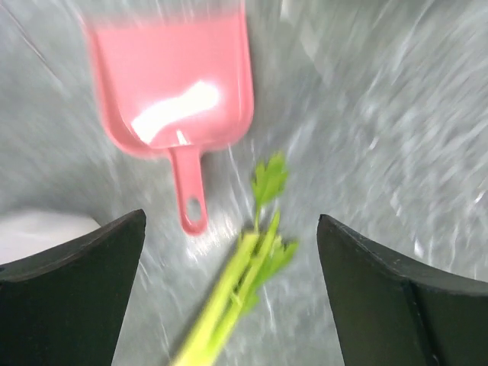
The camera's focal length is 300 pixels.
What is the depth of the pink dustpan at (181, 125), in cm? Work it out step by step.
Physical span ≈ 14.1 cm
Opposite edges: (107, 132), (251, 119)
Apparent span = sqrt((251 - 107)^2 + (132 - 119)^2) = 145 px
Distance from the camera = focal length * physical span / apparent span = 300 * 14.1 / 145 = 29.2 cm
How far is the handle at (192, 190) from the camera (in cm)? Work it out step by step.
Physical span ≈ 2.6 cm
Opposite edges: (176, 192), (203, 189)
Apparent span = sqrt((203 - 176)^2 + (192 - 189)^2) = 27 px
Distance from the camera = focal length * physical span / apparent span = 300 * 2.6 / 27 = 28.9 cm
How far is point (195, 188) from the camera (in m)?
0.284
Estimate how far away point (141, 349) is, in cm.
36.0
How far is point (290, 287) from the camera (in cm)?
34.9
